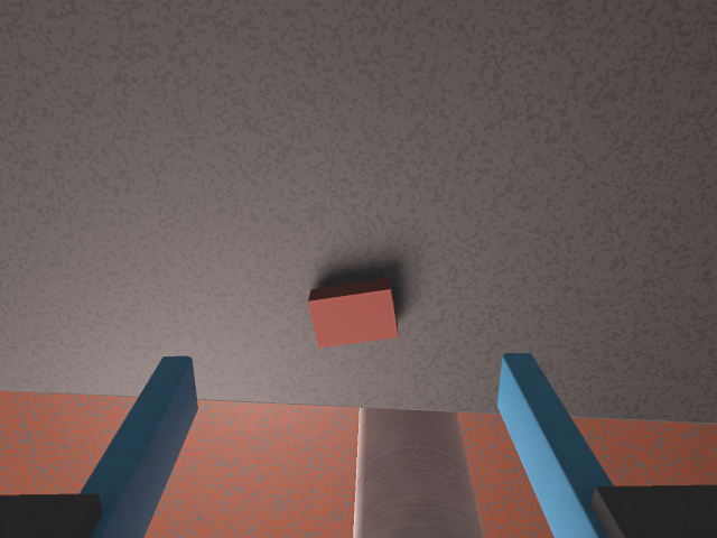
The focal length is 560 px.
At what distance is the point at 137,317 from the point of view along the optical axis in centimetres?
19.4

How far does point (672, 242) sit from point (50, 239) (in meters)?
0.20

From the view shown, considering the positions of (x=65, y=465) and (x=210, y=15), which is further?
(x=65, y=465)

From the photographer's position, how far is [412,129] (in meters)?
0.17

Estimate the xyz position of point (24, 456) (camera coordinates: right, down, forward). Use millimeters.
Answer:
(-708, 397, 1180)

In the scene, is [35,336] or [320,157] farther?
[35,336]

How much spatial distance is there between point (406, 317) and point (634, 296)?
0.249 ft

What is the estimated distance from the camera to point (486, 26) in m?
0.15

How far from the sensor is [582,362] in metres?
0.20

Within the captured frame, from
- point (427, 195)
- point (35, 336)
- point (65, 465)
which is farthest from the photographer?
point (65, 465)

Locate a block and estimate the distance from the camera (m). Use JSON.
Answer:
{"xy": [353, 313], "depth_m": 0.180}

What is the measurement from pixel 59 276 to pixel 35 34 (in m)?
0.08

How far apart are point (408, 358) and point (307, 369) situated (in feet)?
0.12

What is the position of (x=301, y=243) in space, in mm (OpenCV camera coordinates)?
(-18, -8, 181)

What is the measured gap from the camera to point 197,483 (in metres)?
1.19

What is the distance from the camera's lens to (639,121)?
6.44 inches

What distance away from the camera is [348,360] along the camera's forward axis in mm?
198

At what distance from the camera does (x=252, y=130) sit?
0.17 m
